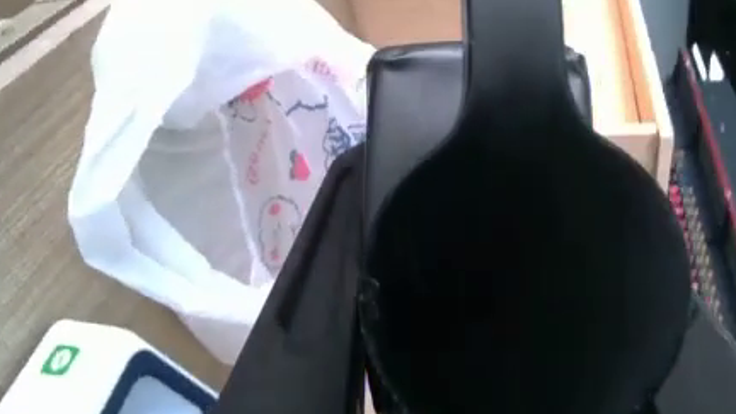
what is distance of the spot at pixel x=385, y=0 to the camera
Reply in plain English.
Seen from the camera, the spot at pixel x=385, y=0 lies at a depth of 77.8 cm.
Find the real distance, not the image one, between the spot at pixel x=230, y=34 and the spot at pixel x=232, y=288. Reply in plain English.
The spot at pixel x=232, y=288 lies at a distance from the spot at pixel x=230, y=34 of about 18.3 cm.
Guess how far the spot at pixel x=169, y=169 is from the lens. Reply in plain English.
The range from the camera to the spot at pixel x=169, y=169 is 43.8 cm.
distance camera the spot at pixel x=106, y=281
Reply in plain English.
The estimated depth of the spot at pixel x=106, y=281 from the camera is 38.9 cm.
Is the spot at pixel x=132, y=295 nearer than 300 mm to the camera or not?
no
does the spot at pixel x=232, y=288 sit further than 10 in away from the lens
yes
